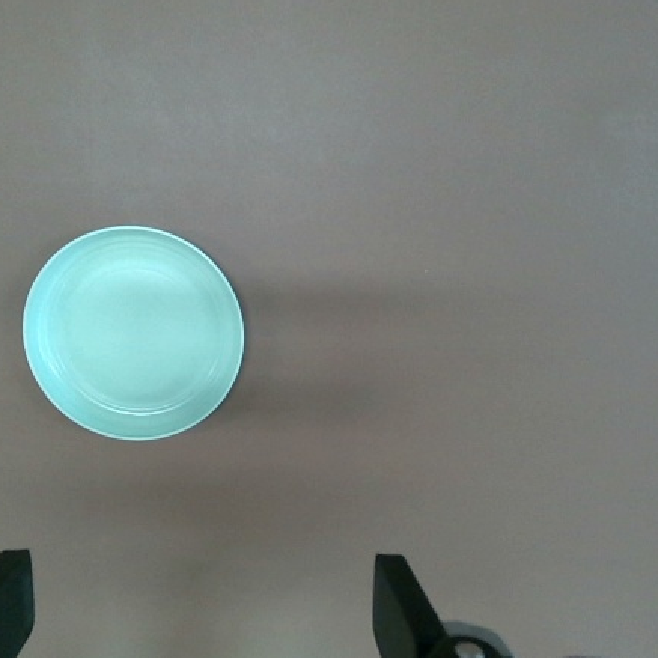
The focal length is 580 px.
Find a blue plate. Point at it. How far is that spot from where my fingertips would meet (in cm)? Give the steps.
Where the fingertips would meet: at (209, 569), depth ≈ 16.4 cm
Blue plate: at (131, 316), depth ≈ 54.1 cm
Forward = object depth - fingertip depth = 54.1 - 16.4 = 37.7 cm
Right of the fingertips ≈ -9.7 cm
Down from the fingertips ≈ -9.8 cm
Distance = sqrt(forward^2 + right^2 + down^2) = sqrt(37.7^2 + (-9.7)^2 + (-9.8)^2) = 40.1 cm
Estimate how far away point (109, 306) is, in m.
0.54
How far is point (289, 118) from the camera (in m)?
0.50
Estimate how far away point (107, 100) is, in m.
0.49
